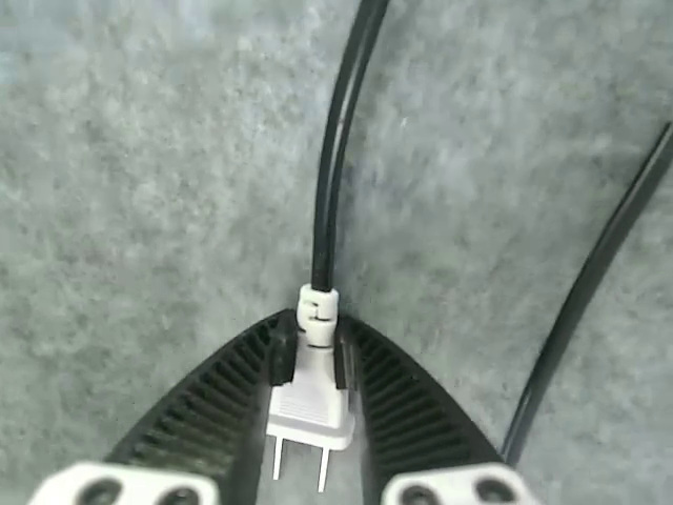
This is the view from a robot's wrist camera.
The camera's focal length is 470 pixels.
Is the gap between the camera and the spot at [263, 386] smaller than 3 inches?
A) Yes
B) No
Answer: B
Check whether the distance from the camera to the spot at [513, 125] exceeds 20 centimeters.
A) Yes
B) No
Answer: B
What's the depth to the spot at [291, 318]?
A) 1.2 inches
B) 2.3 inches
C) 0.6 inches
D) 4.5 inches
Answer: D
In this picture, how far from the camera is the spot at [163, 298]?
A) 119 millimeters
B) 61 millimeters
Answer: A
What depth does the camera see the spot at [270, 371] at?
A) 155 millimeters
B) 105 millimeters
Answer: B
